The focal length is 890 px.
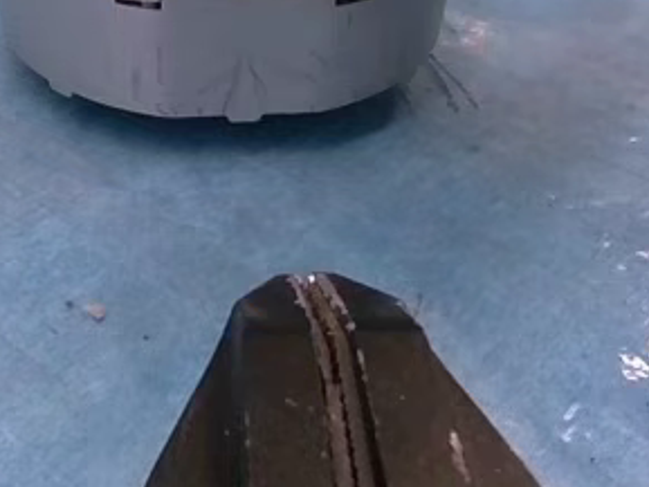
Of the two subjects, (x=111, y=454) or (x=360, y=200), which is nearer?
(x=111, y=454)

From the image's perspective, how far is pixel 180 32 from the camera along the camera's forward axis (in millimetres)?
142

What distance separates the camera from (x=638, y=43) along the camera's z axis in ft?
0.707

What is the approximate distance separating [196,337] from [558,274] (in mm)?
60

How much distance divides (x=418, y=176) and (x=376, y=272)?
0.030 meters

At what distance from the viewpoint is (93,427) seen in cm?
11.2

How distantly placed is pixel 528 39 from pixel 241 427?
0.538 ft

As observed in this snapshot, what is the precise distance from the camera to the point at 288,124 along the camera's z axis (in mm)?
173

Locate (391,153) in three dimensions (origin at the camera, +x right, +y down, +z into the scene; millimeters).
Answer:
(12, -17, 168)

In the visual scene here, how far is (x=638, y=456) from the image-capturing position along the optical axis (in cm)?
11.8

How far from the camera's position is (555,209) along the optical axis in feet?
0.525

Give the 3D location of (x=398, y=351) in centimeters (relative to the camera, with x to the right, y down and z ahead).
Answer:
(0.6, 1.0, 8.0)

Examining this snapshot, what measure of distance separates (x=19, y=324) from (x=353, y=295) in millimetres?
58

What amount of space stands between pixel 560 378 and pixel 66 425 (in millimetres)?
68

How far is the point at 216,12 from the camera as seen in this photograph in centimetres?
14.1

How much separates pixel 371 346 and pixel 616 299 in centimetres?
7.4

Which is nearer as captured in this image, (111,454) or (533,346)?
(111,454)

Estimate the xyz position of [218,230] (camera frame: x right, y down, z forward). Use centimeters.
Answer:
(-1.8, -0.2, 14.4)

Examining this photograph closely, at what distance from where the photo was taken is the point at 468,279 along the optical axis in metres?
0.142

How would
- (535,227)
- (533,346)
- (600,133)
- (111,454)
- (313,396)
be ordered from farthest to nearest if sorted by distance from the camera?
(600,133) > (535,227) > (533,346) > (111,454) > (313,396)

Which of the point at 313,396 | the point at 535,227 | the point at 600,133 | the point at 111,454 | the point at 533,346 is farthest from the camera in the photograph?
the point at 600,133

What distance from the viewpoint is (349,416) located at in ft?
0.238

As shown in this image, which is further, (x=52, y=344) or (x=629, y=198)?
(x=629, y=198)
